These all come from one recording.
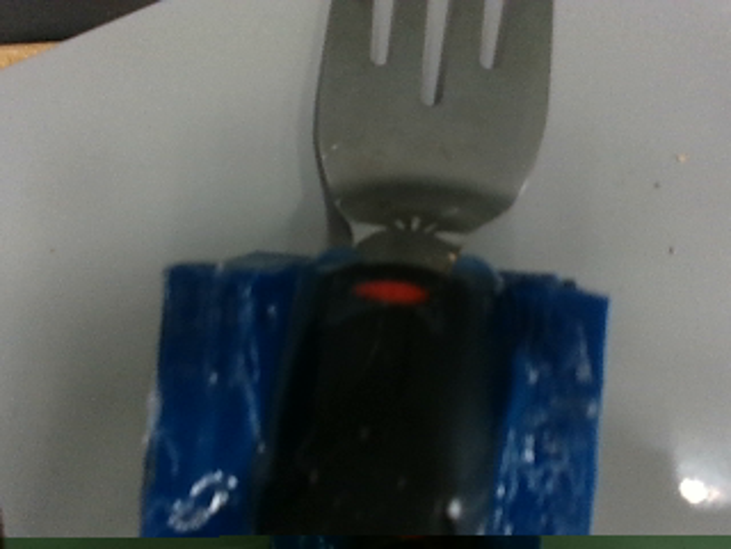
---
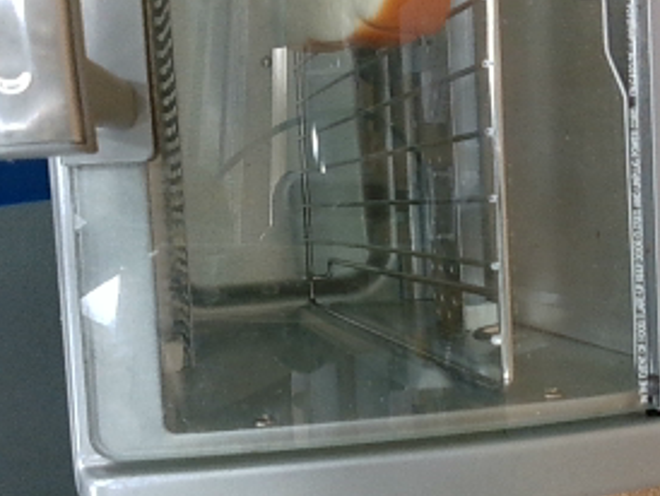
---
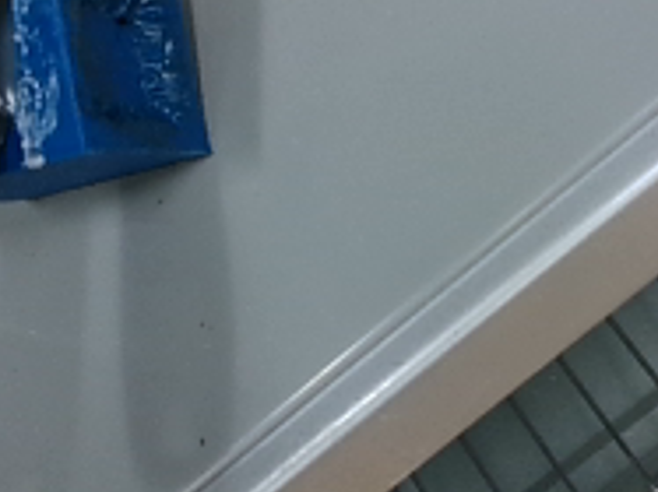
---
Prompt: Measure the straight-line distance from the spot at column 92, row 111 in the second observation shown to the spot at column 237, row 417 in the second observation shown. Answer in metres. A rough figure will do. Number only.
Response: 0.09

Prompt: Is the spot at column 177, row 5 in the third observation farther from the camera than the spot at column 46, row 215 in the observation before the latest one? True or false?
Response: False

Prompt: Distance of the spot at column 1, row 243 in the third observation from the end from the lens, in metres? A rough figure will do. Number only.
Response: 0.14

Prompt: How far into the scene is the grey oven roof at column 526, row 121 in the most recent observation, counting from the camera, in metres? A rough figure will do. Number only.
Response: 0.19

